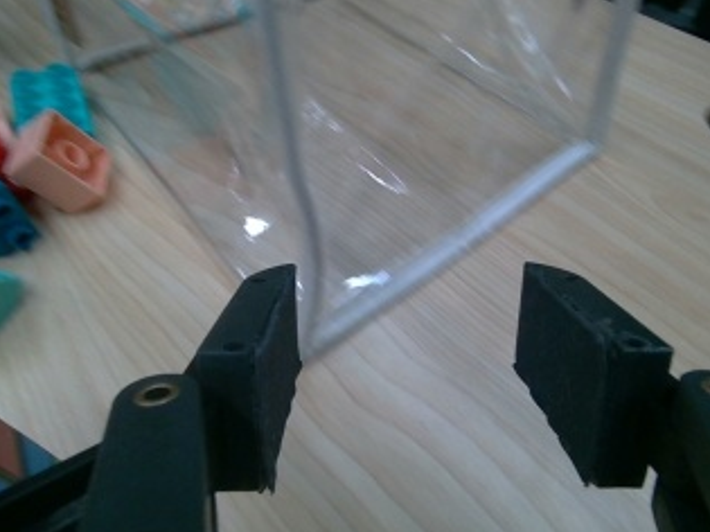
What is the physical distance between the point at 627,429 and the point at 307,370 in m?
0.125

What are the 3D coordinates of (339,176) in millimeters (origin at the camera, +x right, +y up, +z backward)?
(-8, 45, -247)

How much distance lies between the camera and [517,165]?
25.6cm

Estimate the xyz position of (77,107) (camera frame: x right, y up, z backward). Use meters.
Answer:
(-0.139, 0.080, -0.248)

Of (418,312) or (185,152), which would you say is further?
(185,152)

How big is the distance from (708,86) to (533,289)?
313 mm

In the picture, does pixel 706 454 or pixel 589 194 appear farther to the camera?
pixel 589 194

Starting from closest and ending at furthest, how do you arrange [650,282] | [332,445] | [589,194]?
[332,445] < [650,282] < [589,194]

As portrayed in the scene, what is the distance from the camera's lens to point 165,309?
197 mm

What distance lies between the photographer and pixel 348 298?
0.664ft

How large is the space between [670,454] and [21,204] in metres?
0.259

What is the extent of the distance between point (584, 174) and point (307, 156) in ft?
0.476

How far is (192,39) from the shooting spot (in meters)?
0.326

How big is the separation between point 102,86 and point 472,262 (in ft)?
0.782

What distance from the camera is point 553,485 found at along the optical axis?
15.8cm

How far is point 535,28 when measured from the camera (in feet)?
1.147

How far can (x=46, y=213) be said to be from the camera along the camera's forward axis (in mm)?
228

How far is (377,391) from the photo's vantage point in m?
0.177

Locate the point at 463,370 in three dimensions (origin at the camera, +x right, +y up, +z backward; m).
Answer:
(0.041, -0.039, -0.183)

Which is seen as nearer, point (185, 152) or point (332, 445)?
point (332, 445)

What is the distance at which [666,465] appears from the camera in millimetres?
69

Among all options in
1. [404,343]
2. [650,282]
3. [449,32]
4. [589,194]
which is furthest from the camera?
[449,32]

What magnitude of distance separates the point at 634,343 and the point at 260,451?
5.8 cm
